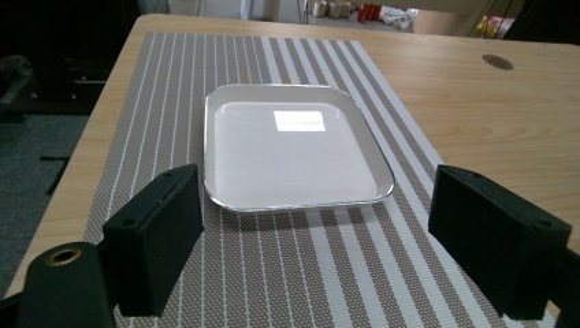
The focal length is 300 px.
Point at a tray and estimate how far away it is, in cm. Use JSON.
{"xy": [294, 157], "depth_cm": 26.6}
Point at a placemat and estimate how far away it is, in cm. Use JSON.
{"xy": [349, 268], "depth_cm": 20.3}
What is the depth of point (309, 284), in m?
0.191
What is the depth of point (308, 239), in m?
0.213
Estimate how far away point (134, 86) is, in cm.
30.4
